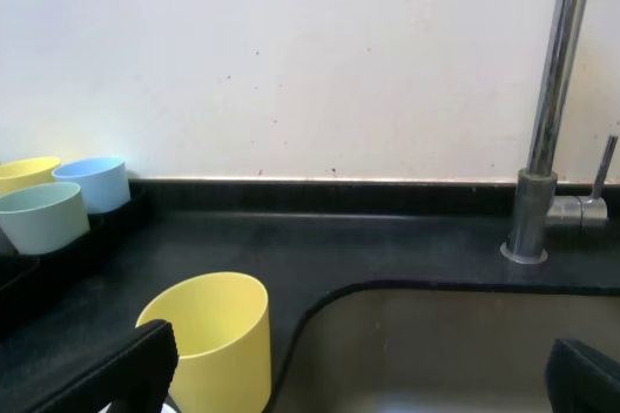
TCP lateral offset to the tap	17 centimetres to the right
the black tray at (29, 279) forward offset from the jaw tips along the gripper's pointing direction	20 centimetres
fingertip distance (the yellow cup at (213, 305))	20 centimetres
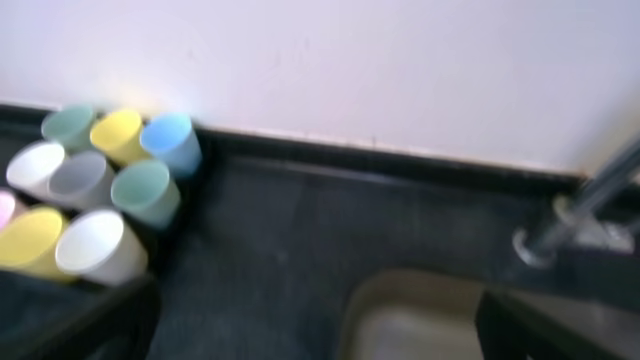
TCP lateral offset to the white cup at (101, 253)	26 centimetres to the left
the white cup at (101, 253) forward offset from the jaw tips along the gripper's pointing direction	23 centimetres
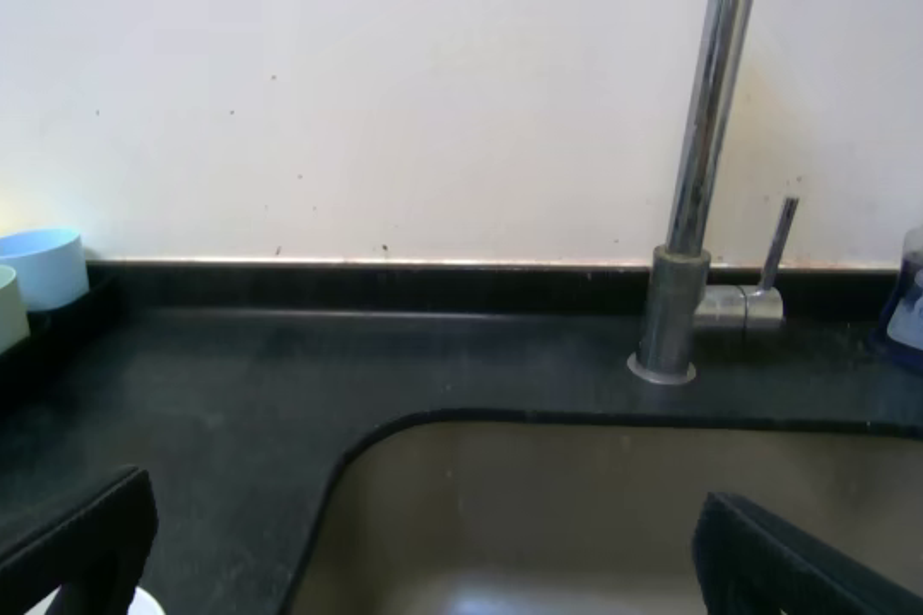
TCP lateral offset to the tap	17 centimetres to the right
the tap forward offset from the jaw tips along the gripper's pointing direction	27 centimetres
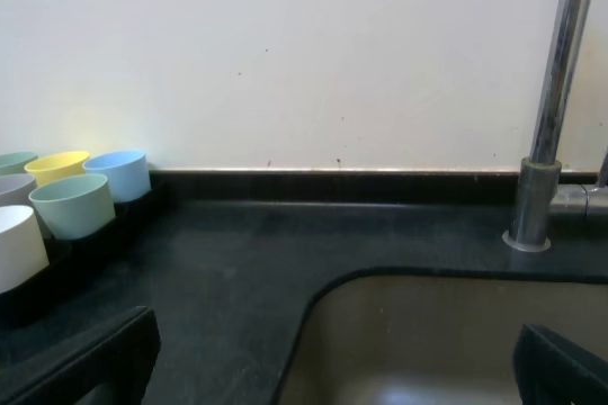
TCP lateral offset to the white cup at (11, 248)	30 centimetres to the left
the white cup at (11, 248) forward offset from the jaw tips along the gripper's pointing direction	20 centimetres
